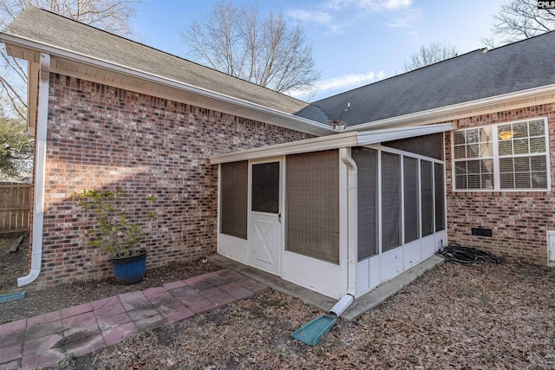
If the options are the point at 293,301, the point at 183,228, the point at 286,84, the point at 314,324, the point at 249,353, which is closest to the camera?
the point at 249,353

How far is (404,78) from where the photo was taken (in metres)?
9.51

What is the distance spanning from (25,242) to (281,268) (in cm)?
733

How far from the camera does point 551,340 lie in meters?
2.68

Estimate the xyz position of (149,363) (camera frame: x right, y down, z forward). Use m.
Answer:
(-1.16, 1.62, 2.34)

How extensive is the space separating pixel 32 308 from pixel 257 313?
114 inches

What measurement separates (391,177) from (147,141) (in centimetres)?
444

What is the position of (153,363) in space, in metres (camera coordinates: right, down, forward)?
(-1.13, 1.62, 2.34)

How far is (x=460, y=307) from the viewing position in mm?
3467

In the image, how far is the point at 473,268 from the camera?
5.03m

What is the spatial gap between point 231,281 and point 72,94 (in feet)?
13.0

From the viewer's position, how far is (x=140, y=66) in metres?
5.04

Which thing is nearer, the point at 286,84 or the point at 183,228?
the point at 183,228

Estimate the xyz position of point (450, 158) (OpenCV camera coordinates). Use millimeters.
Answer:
(4238, -658, 6336)

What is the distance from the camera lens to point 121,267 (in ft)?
13.3

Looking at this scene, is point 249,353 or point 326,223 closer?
point 249,353

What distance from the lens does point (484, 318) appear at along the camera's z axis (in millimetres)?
3160

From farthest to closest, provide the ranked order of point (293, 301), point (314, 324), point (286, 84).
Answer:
point (286, 84)
point (293, 301)
point (314, 324)

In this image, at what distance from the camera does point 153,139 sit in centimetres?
493

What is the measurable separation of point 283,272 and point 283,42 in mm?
15642

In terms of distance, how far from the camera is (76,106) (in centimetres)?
416

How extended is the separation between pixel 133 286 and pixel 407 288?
14.1 ft

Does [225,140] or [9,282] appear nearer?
[9,282]
